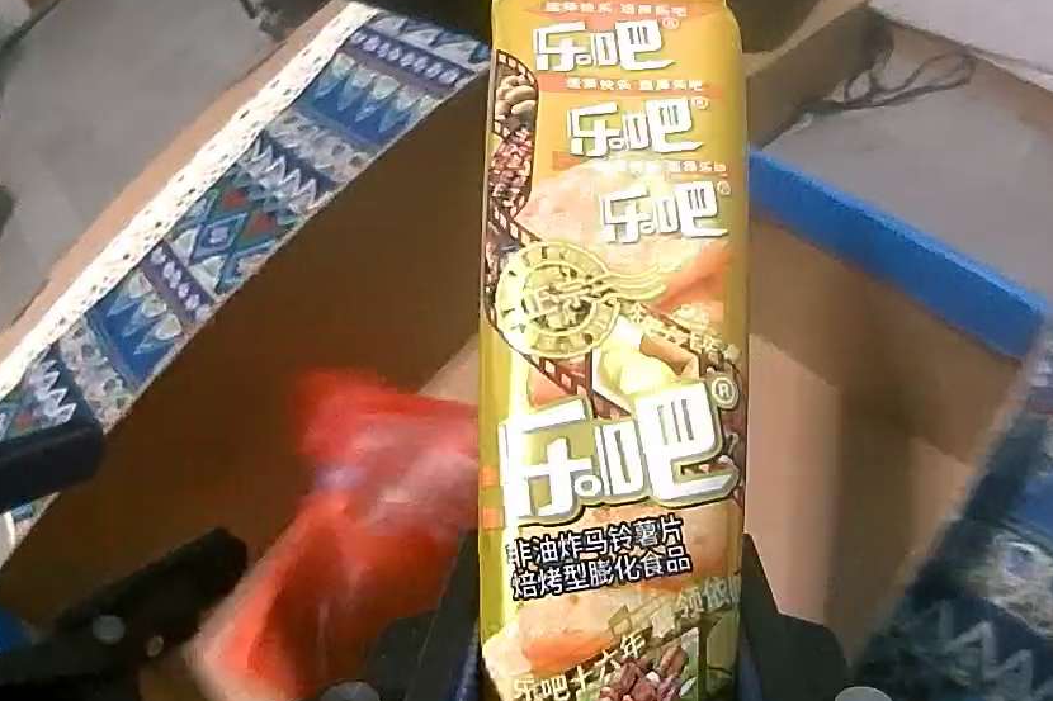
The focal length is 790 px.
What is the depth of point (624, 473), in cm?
9.7
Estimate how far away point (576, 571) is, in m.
0.094
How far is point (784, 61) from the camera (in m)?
0.781
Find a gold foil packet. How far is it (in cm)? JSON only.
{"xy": [615, 135], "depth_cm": 10.9}
